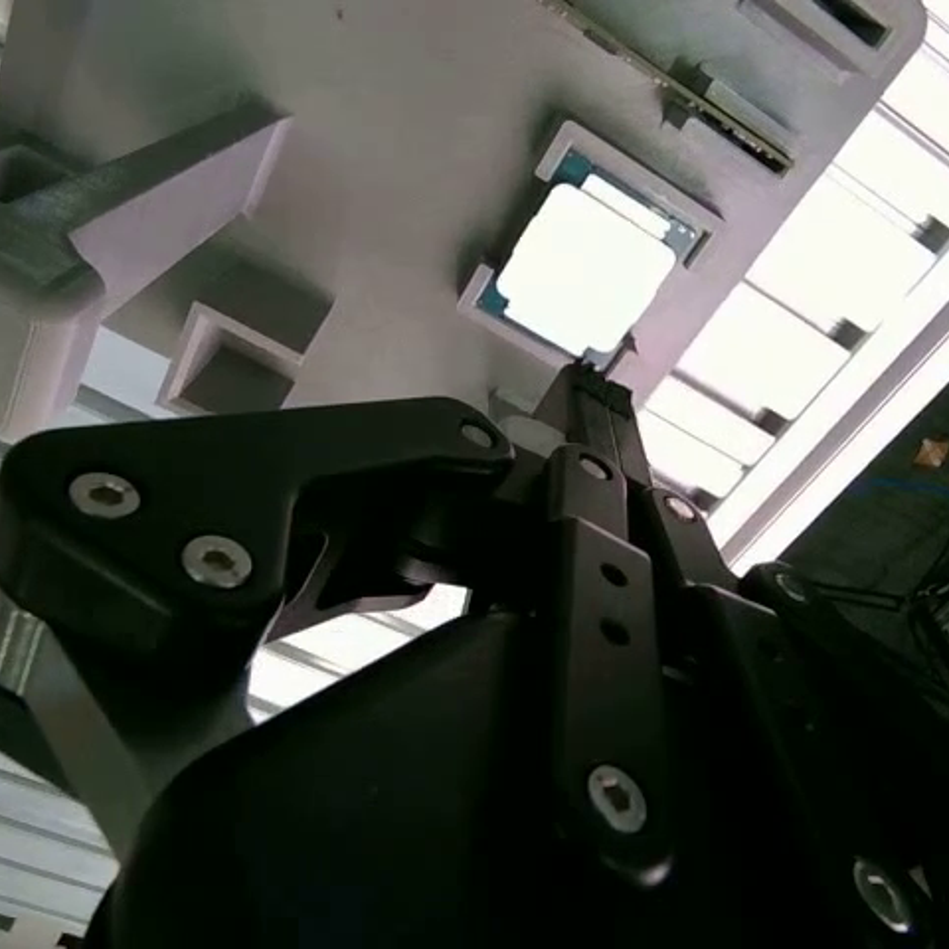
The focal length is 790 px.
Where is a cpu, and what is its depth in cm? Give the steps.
Position in the image: (590, 267)
Endpoints: (538, 337), (630, 196)
Size in pixels = √((630 - 538)² + (337 - 196)²) = 168 px
Physical size ≈ 4.9 cm
Depth = focal length · physical size / size in pixels = 790 · 4.9 / 168 = 23.0 cm
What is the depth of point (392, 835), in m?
0.061
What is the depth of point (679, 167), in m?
0.225
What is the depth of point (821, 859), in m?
0.066
